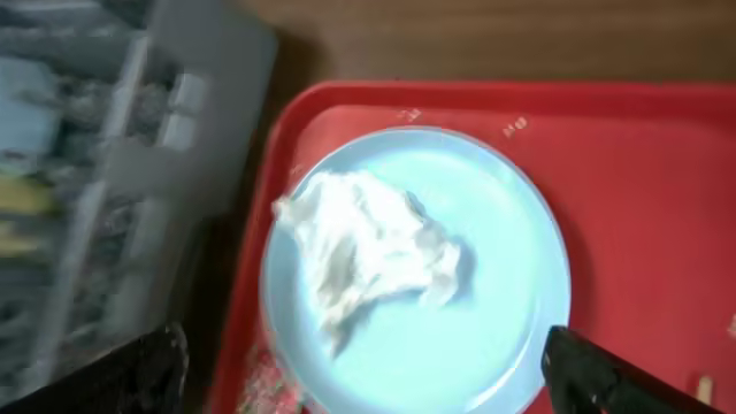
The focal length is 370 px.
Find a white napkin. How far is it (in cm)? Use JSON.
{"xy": [380, 253], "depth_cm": 24.8}
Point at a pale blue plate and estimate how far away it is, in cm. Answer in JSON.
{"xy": [445, 360], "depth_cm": 22.0}
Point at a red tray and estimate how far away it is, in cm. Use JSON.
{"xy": [622, 148], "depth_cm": 20.2}
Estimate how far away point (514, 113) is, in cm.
22.6
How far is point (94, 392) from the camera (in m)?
0.063
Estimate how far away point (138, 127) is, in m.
0.234
